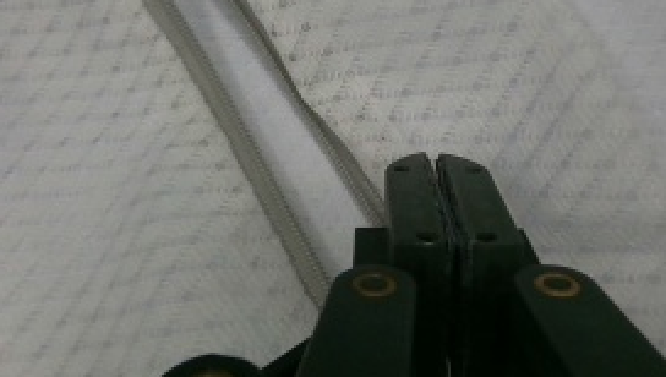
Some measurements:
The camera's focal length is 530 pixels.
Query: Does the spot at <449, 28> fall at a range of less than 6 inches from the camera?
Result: Yes
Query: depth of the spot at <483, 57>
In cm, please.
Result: 12 centimetres
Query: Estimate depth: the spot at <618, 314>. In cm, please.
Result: 6 centimetres
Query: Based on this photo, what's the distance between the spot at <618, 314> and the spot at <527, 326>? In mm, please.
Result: 11 millimetres
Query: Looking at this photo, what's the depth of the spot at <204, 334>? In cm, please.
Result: 11 centimetres
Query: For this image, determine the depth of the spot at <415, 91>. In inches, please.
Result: 5 inches
